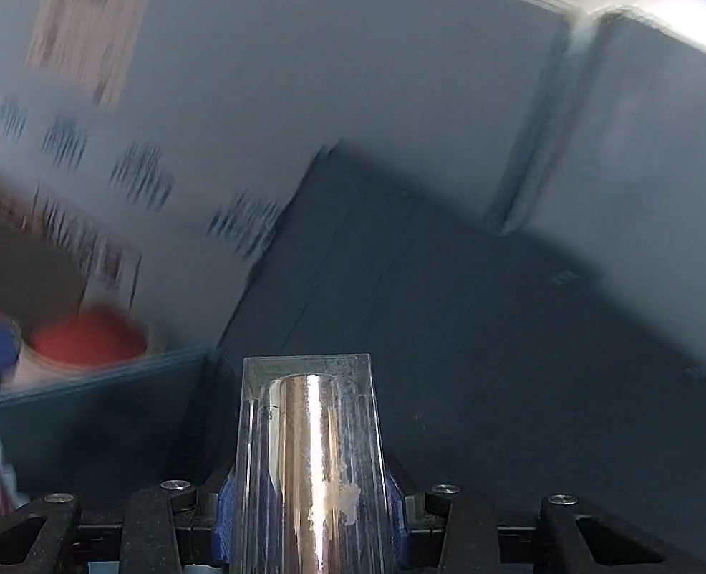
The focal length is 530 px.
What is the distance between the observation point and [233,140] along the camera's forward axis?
0.244 metres

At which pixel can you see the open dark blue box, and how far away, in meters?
[98,428], 0.192 meters

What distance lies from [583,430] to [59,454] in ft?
0.620

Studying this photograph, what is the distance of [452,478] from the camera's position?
0.527ft

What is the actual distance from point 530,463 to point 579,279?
0.057 meters

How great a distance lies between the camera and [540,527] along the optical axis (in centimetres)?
8.4

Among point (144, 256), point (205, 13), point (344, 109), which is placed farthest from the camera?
point (144, 256)

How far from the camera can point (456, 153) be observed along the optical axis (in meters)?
0.194

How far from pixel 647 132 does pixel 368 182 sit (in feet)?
0.327

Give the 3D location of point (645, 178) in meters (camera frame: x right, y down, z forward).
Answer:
(0.087, -0.034, 0.140)

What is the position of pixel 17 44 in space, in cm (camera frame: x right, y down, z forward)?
(-24.9, -19.4, 31.9)

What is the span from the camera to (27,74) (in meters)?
0.319

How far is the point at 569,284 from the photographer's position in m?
0.151

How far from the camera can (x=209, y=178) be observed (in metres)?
0.256

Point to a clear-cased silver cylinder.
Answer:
[311,471]

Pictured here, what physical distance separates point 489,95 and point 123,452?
207mm

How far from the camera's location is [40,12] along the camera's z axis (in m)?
0.300

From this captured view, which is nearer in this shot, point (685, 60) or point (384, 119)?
point (685, 60)

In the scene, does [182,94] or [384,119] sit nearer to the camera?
[384,119]
